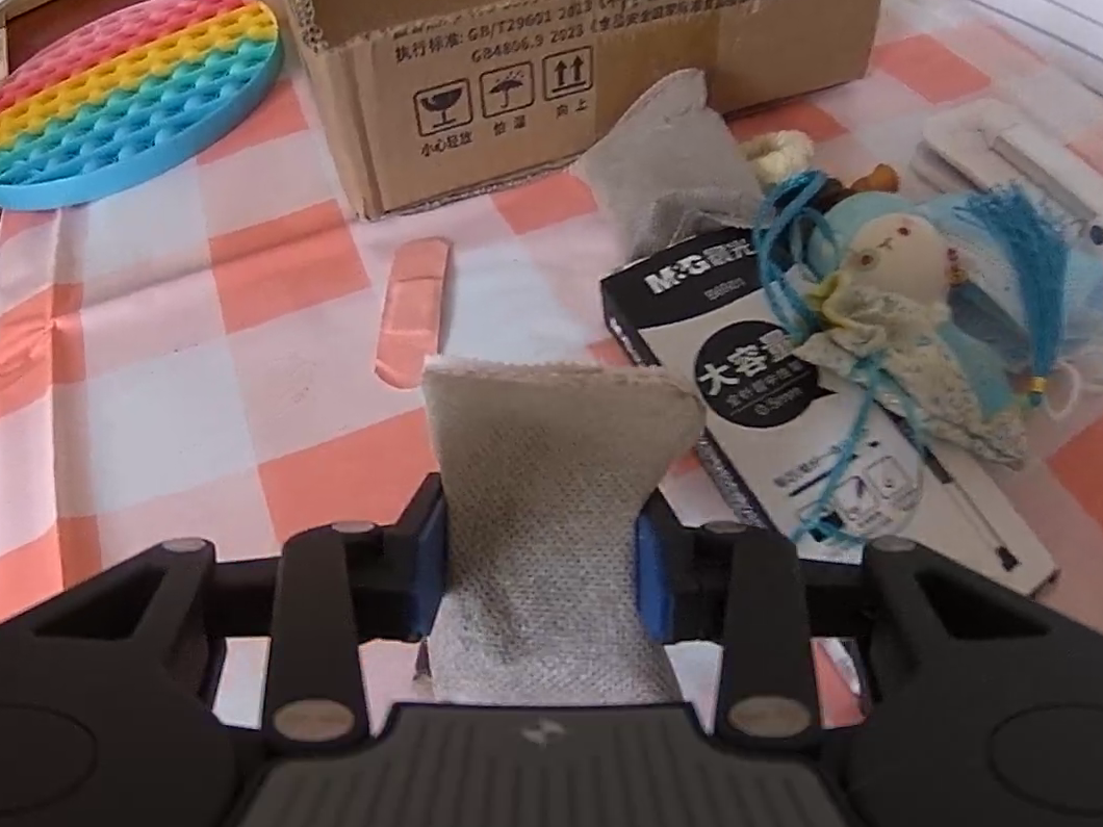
more remote of the rainbow pop toy and the gray cloth pouch located at x=668, y=175	the rainbow pop toy
width of the gray cloth pouch located at x=668, y=175	2.1 in
Distance (the rainbow pop toy located at x=154, y=81, the gray cloth pouch located at x=668, y=175)	10.9 in
the cardboard box located at x=501, y=72 depth	10.5 in
